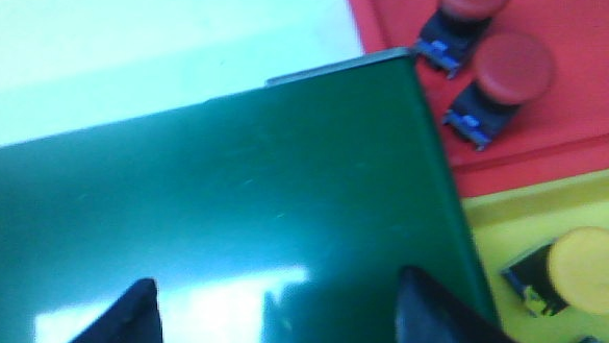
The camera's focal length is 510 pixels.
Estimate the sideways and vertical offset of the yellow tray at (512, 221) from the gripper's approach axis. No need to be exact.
14 centimetres right and 6 centimetres down.
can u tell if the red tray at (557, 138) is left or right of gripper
Right.
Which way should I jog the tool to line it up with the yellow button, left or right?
Right.
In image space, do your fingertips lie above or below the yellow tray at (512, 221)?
Below.
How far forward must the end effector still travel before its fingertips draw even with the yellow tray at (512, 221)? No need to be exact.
~18 centimetres.
